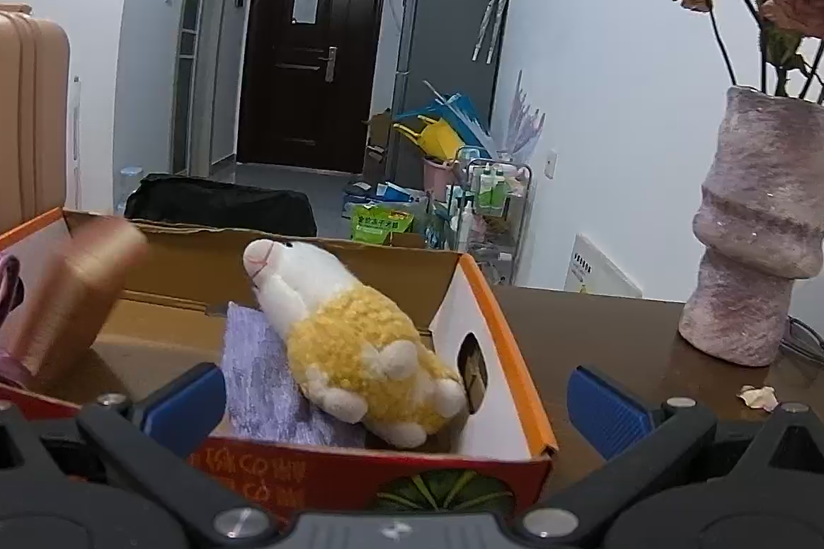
A gripper closing on the plush toy at (x=359, y=361) needs an opening of about 6cm.
Between the plush toy at (x=359, y=361) and the cardboard box at (x=167, y=322), the one that comes first in depth is the plush toy.
In real life, the plush toy at (x=359, y=361) is about 14cm long.
